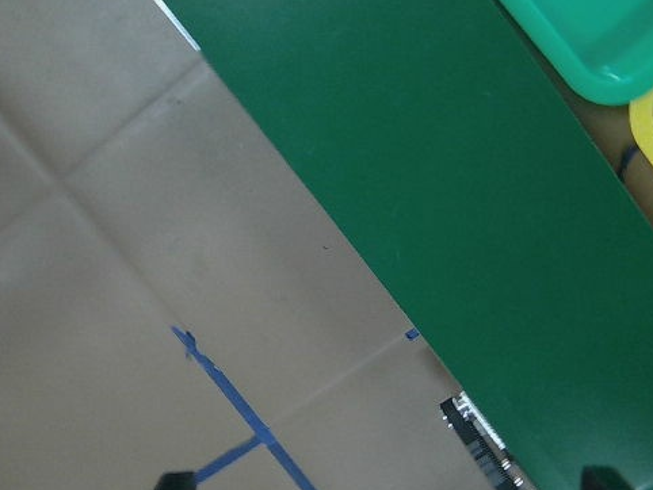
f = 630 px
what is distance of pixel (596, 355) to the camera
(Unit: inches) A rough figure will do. 15
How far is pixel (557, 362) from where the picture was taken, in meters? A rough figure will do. 0.38
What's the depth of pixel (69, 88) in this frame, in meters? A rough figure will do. 0.45
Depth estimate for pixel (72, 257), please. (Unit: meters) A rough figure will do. 0.48
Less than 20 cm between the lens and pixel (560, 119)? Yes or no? No
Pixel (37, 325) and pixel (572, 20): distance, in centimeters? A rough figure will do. 45
